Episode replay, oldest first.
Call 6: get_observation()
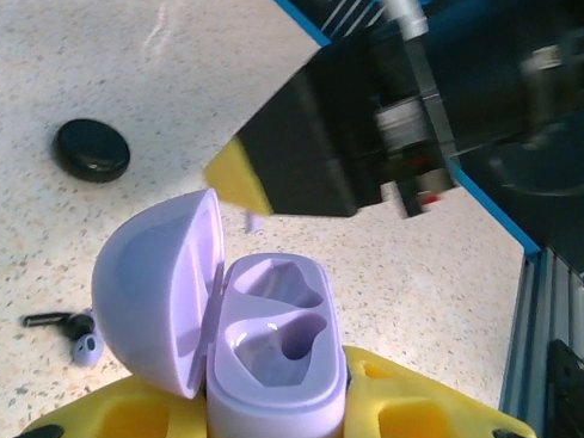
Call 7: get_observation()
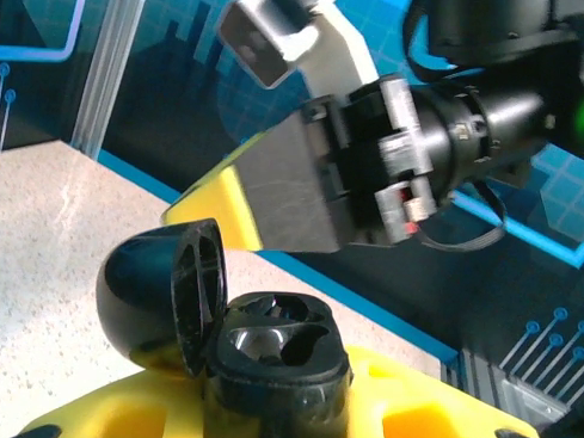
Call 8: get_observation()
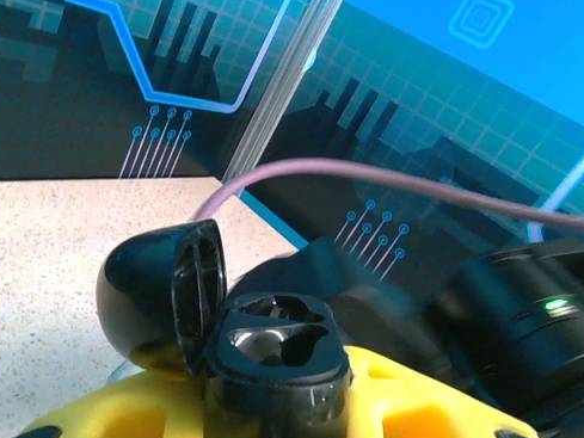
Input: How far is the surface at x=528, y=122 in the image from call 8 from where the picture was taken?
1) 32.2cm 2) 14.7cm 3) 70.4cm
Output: 3
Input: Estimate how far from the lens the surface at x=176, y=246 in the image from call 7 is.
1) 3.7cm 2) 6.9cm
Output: 2
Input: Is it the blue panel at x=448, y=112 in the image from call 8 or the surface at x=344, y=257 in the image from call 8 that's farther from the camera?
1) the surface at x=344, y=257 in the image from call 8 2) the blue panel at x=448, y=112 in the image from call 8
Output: 2
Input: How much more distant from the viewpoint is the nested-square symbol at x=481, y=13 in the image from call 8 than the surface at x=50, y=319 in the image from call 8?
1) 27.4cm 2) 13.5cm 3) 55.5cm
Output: 1
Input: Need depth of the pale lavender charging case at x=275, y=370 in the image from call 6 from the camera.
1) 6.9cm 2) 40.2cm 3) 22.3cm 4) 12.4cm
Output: 1
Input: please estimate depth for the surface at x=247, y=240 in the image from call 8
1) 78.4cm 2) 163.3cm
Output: 1
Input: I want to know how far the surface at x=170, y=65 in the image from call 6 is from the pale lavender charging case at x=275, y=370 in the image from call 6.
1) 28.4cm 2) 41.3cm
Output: 2
